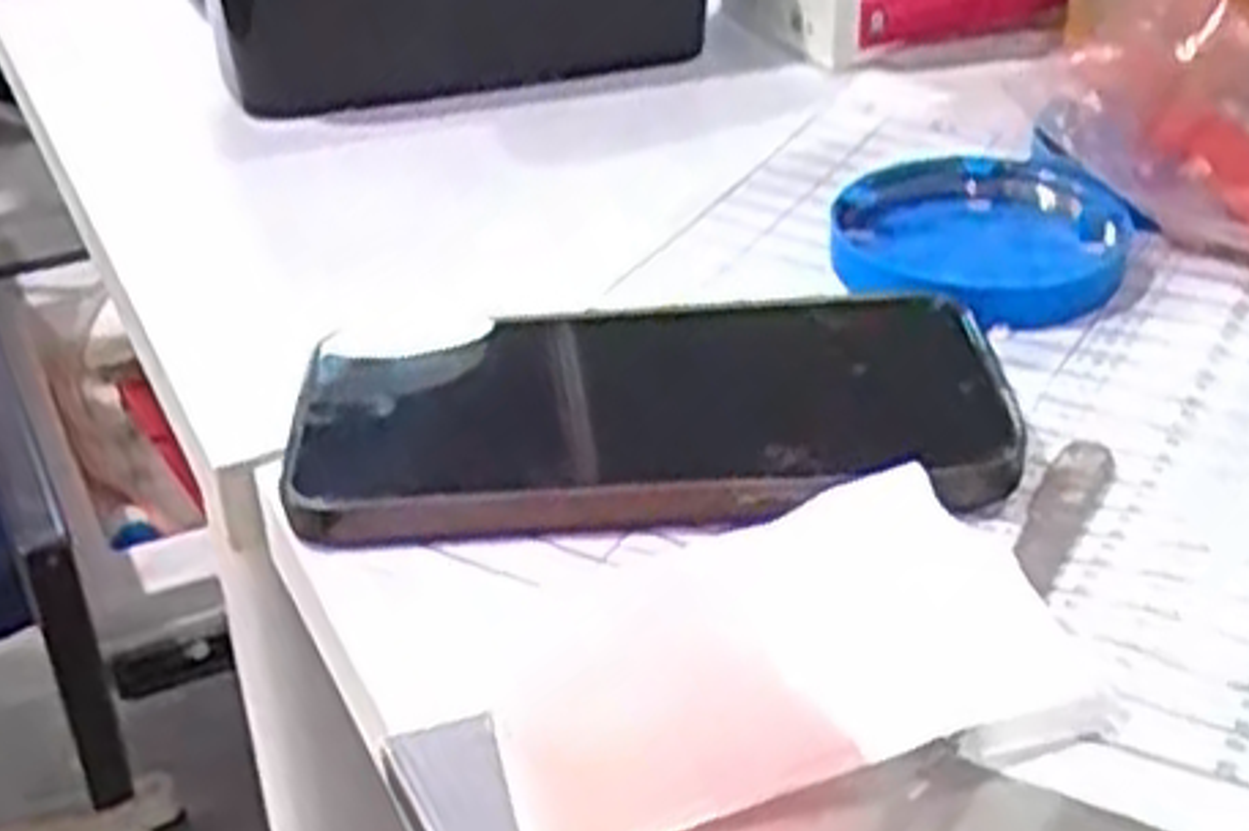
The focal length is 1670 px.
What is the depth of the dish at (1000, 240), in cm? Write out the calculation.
Endpoints: (830, 231), (1130, 252)
True span ≈ 8.2 cm
Span in the image = √((1130 − 830)² + (252 − 231)²) = 301 px
Depth = focal length × true span ÷ span in the image = 1670 × 8.2 ÷ 301 = 45.5 cm
